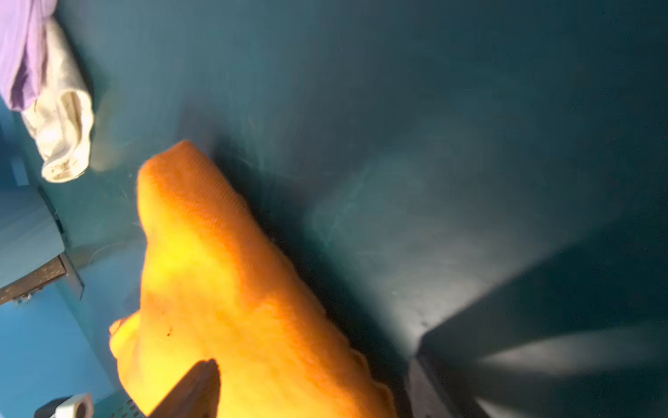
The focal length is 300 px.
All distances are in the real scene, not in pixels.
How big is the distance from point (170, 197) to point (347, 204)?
0.067 m

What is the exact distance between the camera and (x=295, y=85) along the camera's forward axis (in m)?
0.091

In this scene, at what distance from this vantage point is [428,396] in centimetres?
8.5

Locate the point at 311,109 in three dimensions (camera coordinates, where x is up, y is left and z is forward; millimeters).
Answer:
(28, 7, 90)

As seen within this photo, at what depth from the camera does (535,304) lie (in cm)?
7.3

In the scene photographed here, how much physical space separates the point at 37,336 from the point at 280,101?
3.415 ft

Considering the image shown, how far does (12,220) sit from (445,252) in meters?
0.550

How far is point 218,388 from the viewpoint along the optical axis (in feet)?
0.305

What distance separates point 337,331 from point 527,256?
62 millimetres

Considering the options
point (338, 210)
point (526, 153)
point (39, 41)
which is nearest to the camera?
point (526, 153)

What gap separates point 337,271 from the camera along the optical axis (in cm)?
10.6

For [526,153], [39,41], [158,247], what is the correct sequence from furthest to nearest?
[39,41] → [158,247] → [526,153]

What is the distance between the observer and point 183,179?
10.9 cm

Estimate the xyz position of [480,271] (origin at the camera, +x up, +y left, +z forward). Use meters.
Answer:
(-0.014, -0.036, 0.078)

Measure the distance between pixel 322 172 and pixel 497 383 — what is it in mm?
74

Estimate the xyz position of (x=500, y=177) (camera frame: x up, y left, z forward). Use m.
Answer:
(0.006, -0.036, 0.069)

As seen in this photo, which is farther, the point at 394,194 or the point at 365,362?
the point at 365,362

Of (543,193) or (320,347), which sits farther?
(320,347)

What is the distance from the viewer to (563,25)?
0.186ft

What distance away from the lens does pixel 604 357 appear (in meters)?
0.070

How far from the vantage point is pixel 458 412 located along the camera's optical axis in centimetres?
7.3

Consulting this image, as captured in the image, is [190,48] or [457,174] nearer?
[457,174]

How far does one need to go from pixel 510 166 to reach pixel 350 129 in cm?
3.9
